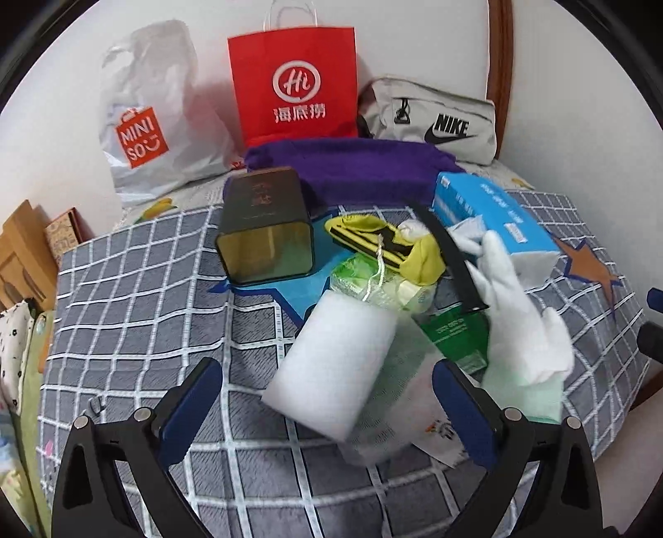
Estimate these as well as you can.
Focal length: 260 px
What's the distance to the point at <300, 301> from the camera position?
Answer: 21 cm
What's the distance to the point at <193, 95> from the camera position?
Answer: 28 cm
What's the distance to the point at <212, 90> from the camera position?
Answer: 39 cm
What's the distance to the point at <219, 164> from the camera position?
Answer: 39 cm
